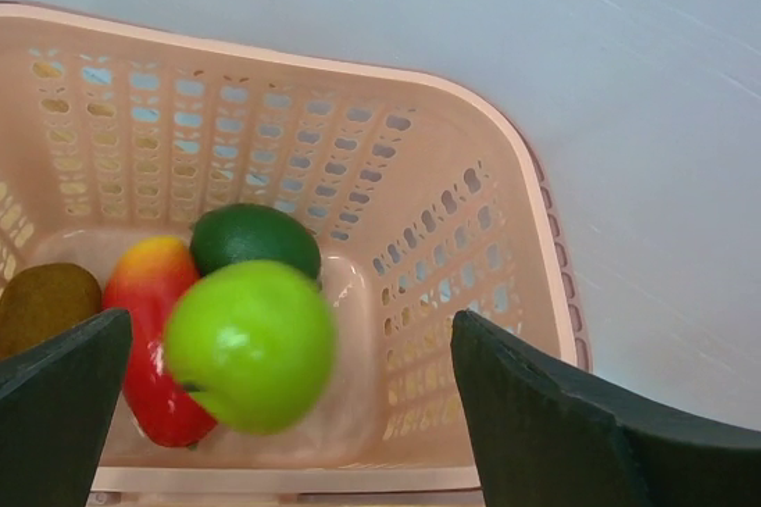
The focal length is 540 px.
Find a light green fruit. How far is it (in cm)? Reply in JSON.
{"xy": [250, 332], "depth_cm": 25.6}
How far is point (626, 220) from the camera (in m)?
0.305
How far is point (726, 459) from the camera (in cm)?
5.2
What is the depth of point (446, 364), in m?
0.301
